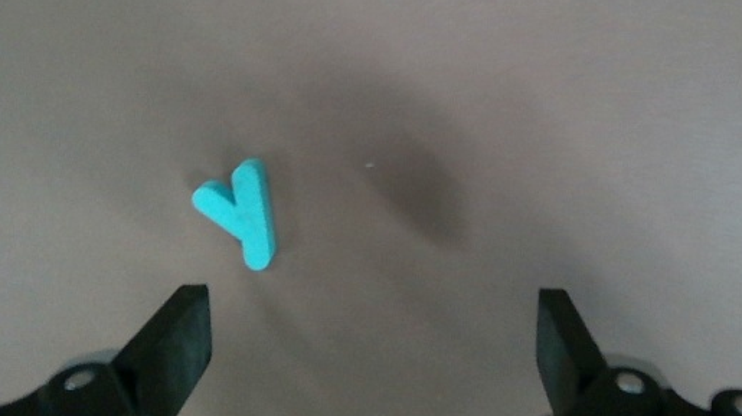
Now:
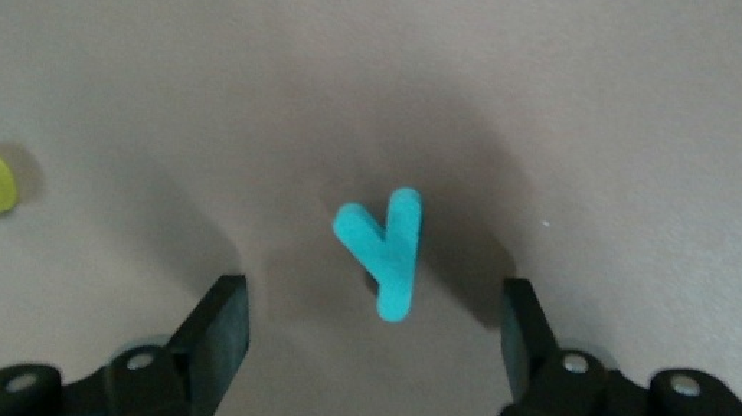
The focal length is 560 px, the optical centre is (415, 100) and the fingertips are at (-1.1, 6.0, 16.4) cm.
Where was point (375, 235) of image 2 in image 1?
[228, 202]
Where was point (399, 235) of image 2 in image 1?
[246, 198]
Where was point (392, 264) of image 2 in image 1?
[246, 222]
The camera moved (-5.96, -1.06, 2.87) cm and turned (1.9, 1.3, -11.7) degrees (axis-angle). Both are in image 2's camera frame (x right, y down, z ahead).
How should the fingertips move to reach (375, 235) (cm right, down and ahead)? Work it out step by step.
In image 1: (228, 202)
Lens distortion: small
With the camera's turn undone = (228, 202) rotated by (-1.9, -1.3, 11.7) degrees = (194, 180)
Disparity in x = 194 - 375 = -181 px
Pixels from centre = 194 - 415 = -221 px
Depth = (focal length × move right - pixels from centre × move ahead) / disparity = (560 × (-5.96) - (-221) × 2.87) / (-181) = (-3337.6 - (-634.27)) / (-181) = -2703.33 / (-181) = 14.9 cm
Right of the camera = (x - centre x) × depth / focal length = (375 - 415) × 14.9 / 560 = -1.1 cm
Down from the camera = (y - centre y) × depth / focal length = (235 - 100) × 14.9 / 560 = 3.6 cm
From the fingertips = (right, down, depth) - fingertips = (-1.1, 3.6, 14.9) - (-1.1, 6.0, 16.4) = (0.0, -2.4, -1.5) cm
Would closing now pinch that exact spot? no
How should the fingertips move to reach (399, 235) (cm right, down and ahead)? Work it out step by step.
In image 1: (246, 198)
Lens distortion: small
With the camera's turn undone = (246, 198) rotated by (-1.9, -1.3, 11.7) degrees = (213, 180)
Disparity in x = 213 - 399 = -186 px
Pixels from centre = 213 - 415 = -202 px
Depth = (focal length × move right - pixels from centre × move ahead) / disparity = (560 × (-5.96) - (-202) × 2.87) / (-186) = (-3337.6 - (-579.74)) / (-186) = -2757.86 / (-186) = 14.8 cm
Right of the camera = (x - centre x) × depth / focal length = (399 - 415) × 14.8 / 560 = -0.4 cm
Down from the camera = (y - centre y) × depth / focal length = (235 - 100) × 14.8 / 560 = 3.6 cm
From the fingertips = (right, down, depth) - fingertips = (-0.4, 3.6, 14.8) - (-1.1, 6.0, 16.4) = (0.7, -2.4, -1.6) cm
Would closing now pinch that exact spot? no
